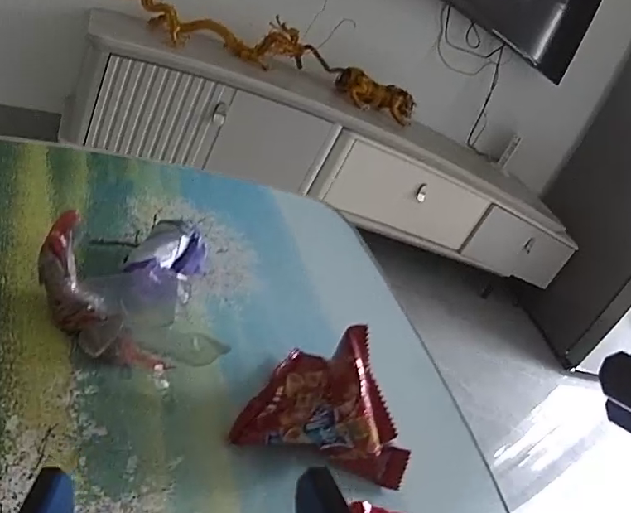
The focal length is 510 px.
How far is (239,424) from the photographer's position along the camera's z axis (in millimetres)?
238

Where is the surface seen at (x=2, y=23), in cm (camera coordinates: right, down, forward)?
(-74.8, -64.9, 103.9)

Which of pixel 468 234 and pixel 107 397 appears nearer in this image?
pixel 107 397

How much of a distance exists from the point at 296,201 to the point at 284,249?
0.096 m

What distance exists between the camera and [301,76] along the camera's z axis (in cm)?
133.3

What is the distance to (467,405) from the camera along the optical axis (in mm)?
1269

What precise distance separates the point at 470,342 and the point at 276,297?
1330 mm

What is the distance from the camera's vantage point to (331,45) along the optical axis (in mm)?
1398

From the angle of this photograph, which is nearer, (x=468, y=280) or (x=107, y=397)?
(x=107, y=397)

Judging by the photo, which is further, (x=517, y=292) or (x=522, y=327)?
(x=517, y=292)

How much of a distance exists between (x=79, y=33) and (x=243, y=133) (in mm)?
519

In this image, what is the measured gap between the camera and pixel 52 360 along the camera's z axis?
0.218 meters

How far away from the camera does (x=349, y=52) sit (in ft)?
4.706

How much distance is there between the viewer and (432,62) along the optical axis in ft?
5.095

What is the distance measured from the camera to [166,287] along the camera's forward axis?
254mm

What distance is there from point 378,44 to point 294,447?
142.4cm

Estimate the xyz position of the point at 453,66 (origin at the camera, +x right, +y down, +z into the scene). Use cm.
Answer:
(48.5, -63.5, 158.4)
